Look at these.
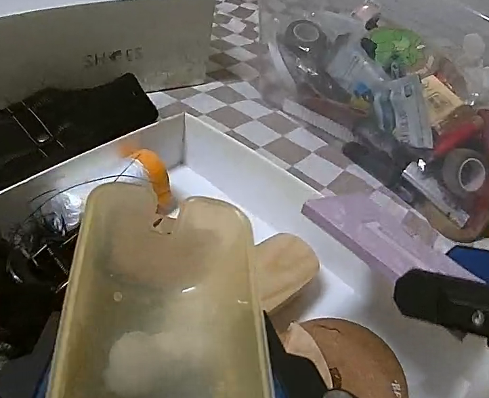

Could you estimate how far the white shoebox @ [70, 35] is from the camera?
358 millimeters
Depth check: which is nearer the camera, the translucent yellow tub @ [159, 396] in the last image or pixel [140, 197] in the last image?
the translucent yellow tub @ [159, 396] in the last image
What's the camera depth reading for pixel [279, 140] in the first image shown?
435 millimeters
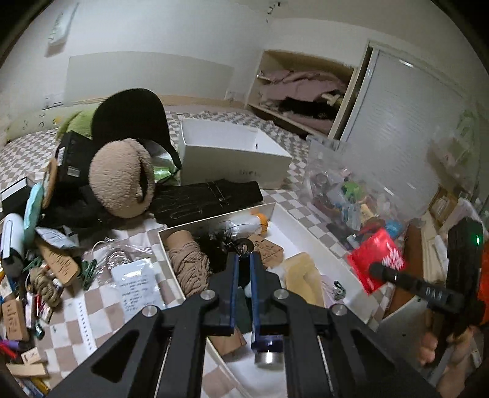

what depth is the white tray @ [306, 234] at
376 millimeters
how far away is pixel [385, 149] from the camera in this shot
771 millimeters
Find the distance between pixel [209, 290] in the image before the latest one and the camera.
113 millimeters
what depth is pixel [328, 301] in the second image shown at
263 millimeters
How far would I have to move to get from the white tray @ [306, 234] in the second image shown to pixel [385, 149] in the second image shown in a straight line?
851 millimeters
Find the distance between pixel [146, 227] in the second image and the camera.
339 millimeters
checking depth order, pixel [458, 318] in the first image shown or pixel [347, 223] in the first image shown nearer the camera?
pixel [458, 318] in the first image shown
